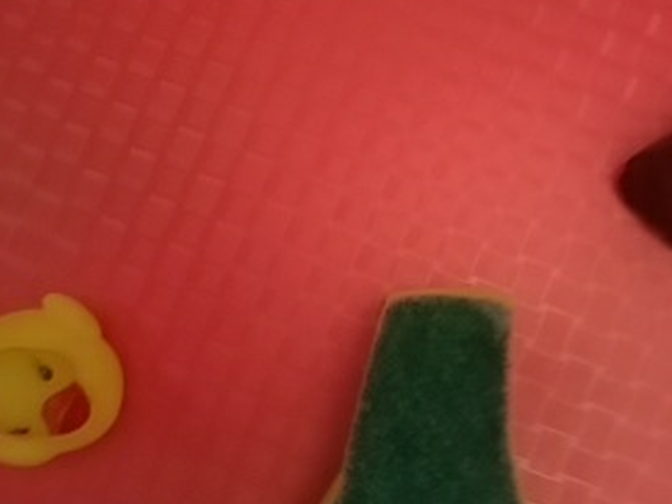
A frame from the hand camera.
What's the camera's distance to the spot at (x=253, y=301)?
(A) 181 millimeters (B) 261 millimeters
(A)

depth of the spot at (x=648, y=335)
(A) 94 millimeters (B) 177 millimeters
(B)

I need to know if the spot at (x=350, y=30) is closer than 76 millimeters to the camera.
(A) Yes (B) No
(B)

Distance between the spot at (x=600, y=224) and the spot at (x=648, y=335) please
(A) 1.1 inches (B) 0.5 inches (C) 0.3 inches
(A)

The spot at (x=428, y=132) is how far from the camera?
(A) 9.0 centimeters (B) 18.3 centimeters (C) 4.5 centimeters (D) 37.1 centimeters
(B)

